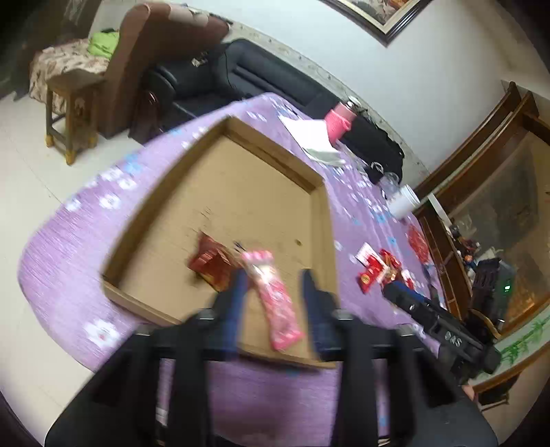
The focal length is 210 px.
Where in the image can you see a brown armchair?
[148,52]

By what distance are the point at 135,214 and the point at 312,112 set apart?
5.151 feet

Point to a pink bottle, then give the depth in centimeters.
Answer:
(339, 120), 58.8 centimeters

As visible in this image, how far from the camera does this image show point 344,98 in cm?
150.1

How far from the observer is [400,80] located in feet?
4.093

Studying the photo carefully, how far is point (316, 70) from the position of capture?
4.547 ft

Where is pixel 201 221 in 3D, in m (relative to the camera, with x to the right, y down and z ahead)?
(-0.072, -0.003, 0.207)

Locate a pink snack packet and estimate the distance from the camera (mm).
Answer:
(275, 299), 183 mm

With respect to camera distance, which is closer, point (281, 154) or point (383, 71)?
point (281, 154)

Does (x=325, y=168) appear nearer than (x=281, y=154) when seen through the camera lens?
No

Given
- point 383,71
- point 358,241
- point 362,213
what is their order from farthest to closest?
point 383,71 → point 362,213 → point 358,241

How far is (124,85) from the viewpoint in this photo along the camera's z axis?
0.789 m

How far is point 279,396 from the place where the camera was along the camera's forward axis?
14.1 centimetres

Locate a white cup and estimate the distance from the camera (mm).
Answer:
[404, 203], 613 mm

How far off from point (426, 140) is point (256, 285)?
217.0 centimetres

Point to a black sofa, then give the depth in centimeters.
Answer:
(261, 76), 129.4 centimeters

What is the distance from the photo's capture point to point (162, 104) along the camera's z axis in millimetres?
985

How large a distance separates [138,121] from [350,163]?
4.308 ft

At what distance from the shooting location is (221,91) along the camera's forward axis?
51.22 inches

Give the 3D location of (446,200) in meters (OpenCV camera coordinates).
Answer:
(1.475, -0.207, 1.338)

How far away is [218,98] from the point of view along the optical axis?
50.47 inches

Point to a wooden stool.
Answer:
(69, 100)

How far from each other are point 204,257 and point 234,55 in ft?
5.482
